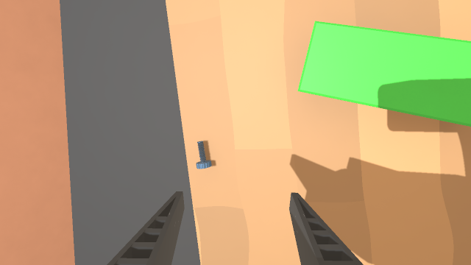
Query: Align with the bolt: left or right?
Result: Left.
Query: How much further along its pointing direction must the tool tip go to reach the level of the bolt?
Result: Roughly 116 millimetres.
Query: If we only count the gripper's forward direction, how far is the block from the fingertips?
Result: Roughly 61 millimetres.
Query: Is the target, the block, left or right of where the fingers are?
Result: Right.
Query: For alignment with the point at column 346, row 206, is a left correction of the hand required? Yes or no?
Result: No.
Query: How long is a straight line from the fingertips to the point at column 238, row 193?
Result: Roughly 131 millimetres.
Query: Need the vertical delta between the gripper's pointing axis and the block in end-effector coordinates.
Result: 46 millimetres up.
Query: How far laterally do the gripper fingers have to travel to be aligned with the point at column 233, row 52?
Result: 4 millimetres left.
